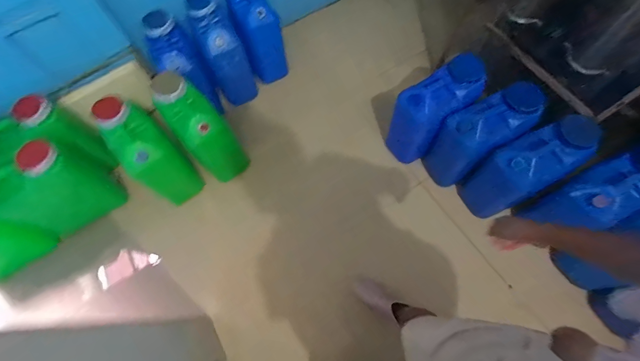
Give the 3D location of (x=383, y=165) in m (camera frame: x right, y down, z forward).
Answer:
(0.305, -0.070, 1.491)

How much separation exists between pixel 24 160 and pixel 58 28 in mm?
484

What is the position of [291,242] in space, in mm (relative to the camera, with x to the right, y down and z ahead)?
(-148, 325, 1613)

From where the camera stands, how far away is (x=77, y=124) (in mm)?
1233

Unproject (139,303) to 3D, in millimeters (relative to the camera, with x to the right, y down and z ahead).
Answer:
(-845, 576, 1464)

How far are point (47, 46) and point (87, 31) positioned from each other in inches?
5.60

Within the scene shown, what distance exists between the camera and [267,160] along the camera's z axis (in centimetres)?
159.6

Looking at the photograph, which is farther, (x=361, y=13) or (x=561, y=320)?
(x=361, y=13)

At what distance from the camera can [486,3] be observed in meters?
1.152

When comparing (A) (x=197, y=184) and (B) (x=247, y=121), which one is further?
(B) (x=247, y=121)

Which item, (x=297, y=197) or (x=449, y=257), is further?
(x=297, y=197)

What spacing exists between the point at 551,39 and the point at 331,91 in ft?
2.914

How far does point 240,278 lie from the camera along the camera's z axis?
1536 millimetres

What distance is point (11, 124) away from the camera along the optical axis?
110.8 centimetres

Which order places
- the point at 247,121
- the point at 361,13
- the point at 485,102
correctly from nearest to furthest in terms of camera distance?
the point at 485,102 → the point at 361,13 → the point at 247,121

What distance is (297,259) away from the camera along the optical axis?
63.11 inches

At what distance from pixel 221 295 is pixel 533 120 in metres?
1.472

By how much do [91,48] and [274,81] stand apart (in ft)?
2.400

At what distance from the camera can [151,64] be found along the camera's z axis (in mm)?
1286

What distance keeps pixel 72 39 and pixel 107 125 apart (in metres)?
0.384

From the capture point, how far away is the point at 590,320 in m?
1.043

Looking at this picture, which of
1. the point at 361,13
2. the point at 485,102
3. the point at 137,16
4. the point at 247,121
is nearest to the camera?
the point at 485,102

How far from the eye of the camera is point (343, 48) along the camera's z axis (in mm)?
1464
